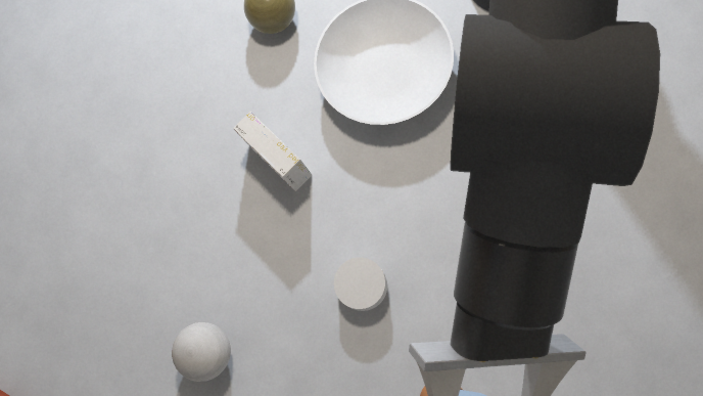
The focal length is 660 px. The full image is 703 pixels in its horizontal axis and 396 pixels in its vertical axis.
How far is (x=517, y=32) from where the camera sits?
321 mm

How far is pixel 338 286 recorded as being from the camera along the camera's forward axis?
2.483ft

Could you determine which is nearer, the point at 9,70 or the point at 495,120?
the point at 495,120

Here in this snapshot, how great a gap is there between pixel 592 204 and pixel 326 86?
344 millimetres

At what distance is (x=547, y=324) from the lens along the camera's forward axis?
1.159ft

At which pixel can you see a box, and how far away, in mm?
(273, 150), 766 mm

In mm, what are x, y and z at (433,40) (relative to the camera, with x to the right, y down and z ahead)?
(102, -195, 821)

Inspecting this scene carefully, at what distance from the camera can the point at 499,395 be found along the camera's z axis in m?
0.733

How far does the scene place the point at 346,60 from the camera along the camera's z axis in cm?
84.5

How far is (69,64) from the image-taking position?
2.997 ft

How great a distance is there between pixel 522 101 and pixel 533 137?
0.018 m

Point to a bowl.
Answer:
[383,59]

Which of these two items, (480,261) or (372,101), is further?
(372,101)

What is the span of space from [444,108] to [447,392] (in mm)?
498

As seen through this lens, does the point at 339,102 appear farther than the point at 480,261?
Yes

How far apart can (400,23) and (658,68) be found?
22.28 inches

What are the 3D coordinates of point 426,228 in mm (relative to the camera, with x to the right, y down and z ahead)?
(89, 36, 788)

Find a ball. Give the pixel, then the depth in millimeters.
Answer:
(200, 351), 726 millimeters

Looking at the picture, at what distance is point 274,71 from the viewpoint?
34.07 inches

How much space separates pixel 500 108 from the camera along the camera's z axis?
31.4 centimetres
